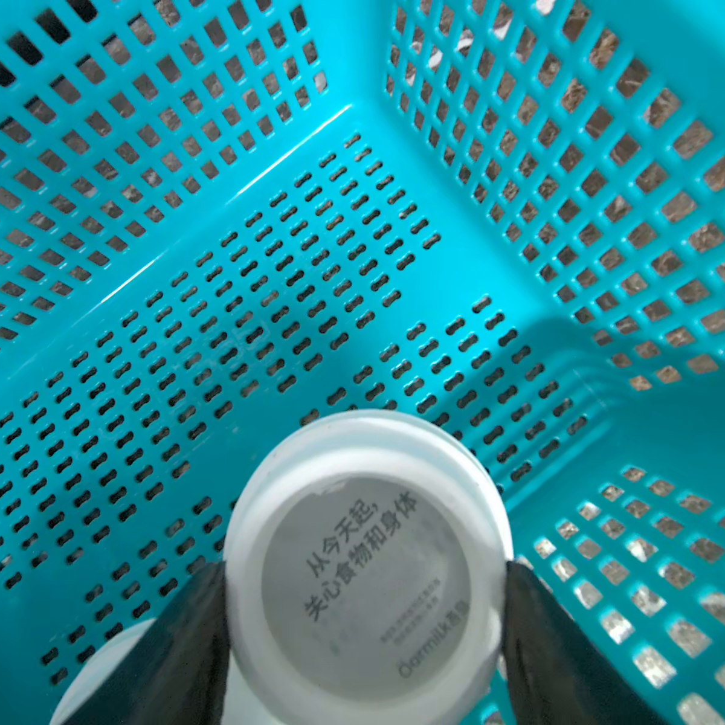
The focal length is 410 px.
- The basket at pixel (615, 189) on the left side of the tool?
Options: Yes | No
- No
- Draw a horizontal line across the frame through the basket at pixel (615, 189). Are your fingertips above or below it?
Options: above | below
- below
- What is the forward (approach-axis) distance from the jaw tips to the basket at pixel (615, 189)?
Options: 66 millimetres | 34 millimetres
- 66 millimetres
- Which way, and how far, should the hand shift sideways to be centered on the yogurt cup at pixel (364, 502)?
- 1 millimetre to the left
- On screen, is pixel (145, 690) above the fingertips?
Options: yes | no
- no
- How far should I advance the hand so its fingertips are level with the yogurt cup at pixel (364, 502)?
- 11 millimetres
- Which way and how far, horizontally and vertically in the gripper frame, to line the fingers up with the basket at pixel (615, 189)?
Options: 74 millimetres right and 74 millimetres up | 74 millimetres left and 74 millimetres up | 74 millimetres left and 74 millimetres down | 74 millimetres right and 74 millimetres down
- 74 millimetres right and 74 millimetres up
